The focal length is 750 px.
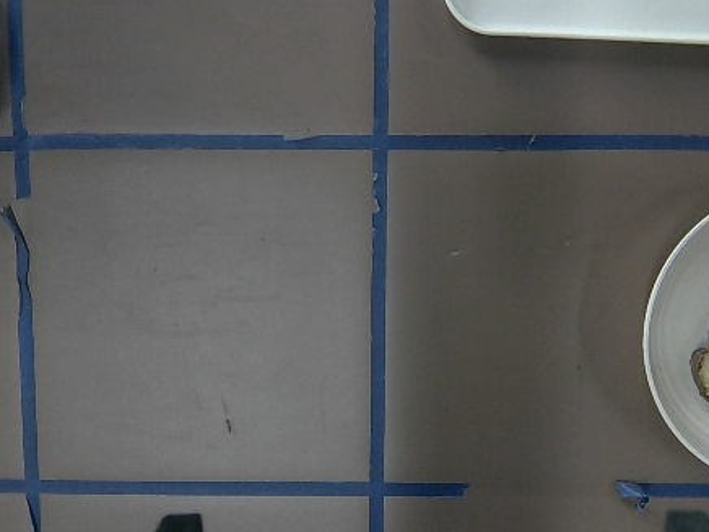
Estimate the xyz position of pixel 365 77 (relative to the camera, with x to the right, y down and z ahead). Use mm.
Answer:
(7, -125, 496)

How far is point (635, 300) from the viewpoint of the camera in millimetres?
506

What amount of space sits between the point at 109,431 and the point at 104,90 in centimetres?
23.4

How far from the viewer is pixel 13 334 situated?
52.3 cm

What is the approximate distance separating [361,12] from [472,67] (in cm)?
8.1

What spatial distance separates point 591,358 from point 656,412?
6.0 cm

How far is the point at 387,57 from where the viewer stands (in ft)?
1.62

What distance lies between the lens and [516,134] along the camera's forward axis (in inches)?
19.55

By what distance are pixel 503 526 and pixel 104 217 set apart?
34.8 centimetres

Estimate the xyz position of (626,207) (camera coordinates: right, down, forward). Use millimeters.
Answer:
(182, -39, 499)

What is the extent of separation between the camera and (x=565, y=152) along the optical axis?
0.50 m

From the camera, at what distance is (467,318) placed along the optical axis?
51.1cm

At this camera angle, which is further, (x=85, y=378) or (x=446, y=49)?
(x=85, y=378)

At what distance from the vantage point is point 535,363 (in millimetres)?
513

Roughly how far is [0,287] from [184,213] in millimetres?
137

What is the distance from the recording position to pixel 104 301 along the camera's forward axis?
51.9cm

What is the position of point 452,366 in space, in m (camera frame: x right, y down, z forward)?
(0.067, 0.069, 0.515)

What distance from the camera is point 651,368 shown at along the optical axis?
0.49m

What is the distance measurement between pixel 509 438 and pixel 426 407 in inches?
2.42

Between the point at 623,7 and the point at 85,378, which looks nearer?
the point at 623,7
